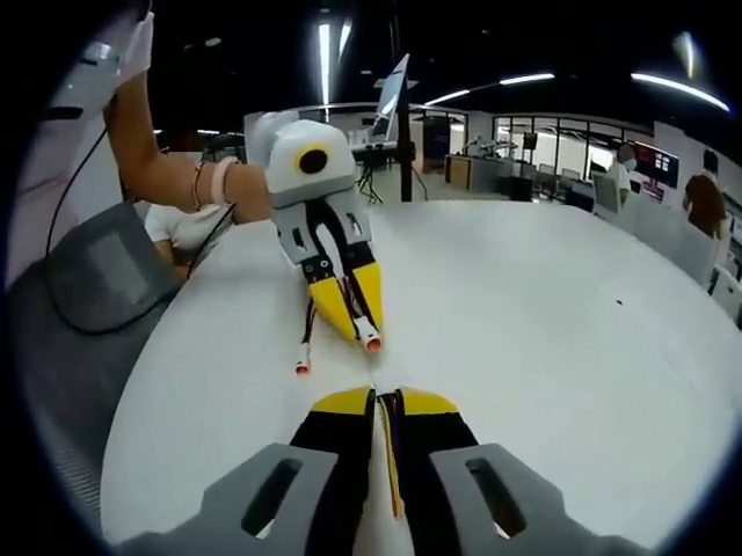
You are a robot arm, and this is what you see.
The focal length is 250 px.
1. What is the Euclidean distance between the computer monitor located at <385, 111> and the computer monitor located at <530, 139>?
approximately 460.3 cm
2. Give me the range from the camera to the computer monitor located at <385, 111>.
approximately 54.0 cm
